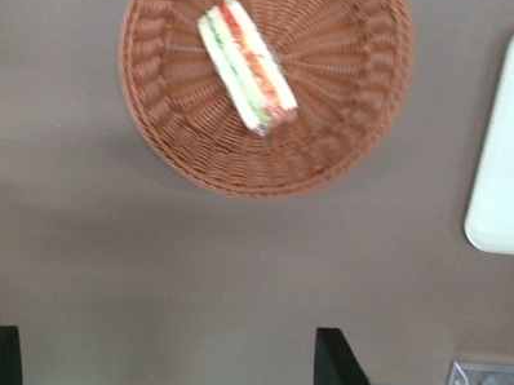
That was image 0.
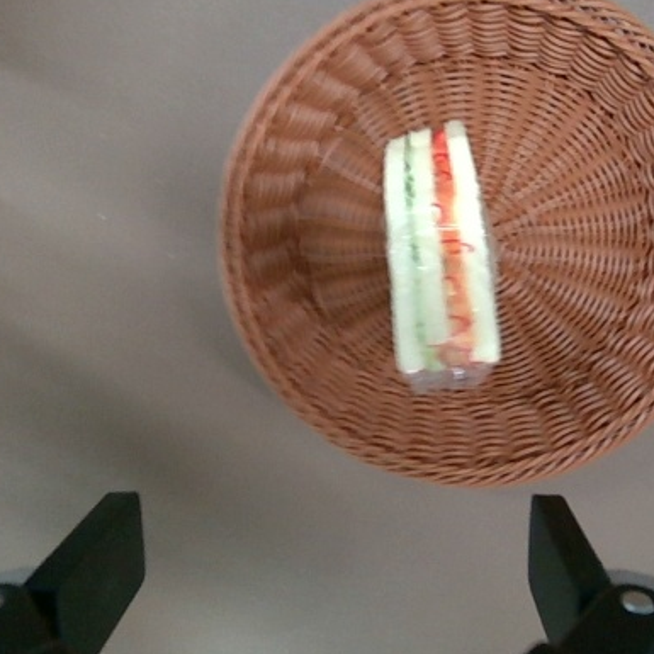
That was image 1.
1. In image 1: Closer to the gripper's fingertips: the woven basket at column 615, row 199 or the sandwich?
the sandwich
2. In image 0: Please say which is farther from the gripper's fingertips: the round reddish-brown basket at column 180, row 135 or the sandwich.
the round reddish-brown basket
